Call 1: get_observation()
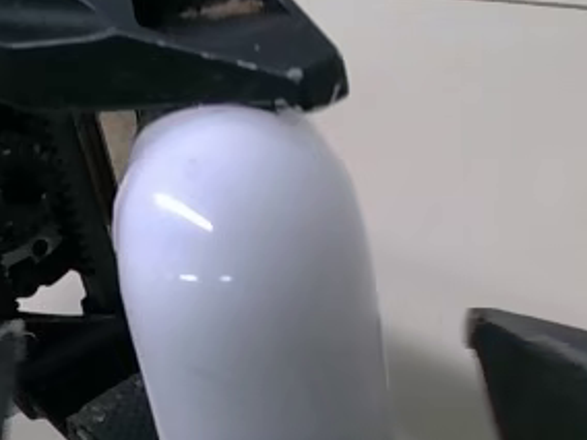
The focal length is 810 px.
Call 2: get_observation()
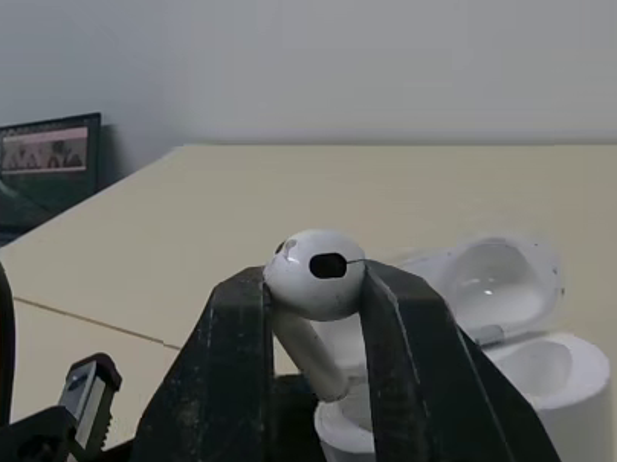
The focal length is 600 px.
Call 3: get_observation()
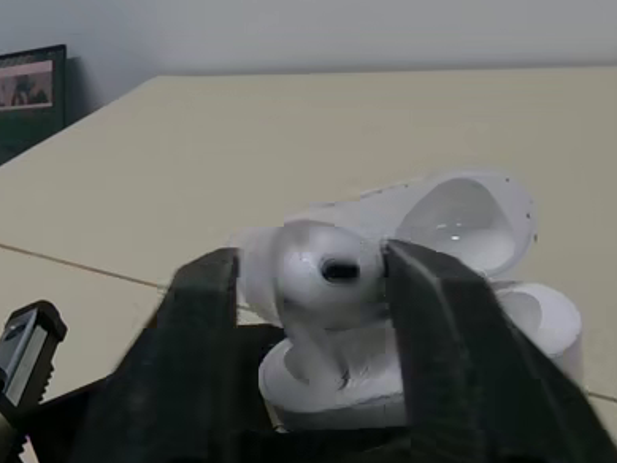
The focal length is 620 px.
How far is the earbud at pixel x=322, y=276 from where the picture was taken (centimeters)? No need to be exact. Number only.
10
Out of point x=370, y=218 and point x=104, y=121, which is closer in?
point x=370, y=218
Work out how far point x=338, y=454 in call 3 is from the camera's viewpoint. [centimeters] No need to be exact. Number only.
10
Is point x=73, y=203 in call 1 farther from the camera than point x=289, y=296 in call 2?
yes
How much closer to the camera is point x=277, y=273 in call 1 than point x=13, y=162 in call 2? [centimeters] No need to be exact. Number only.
98
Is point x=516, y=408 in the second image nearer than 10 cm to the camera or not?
yes
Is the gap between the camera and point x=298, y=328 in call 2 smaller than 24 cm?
yes
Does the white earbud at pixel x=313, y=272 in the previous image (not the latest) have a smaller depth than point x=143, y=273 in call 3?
yes
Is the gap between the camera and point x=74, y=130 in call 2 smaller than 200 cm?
yes
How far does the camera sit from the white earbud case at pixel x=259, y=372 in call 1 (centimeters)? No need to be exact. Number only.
7
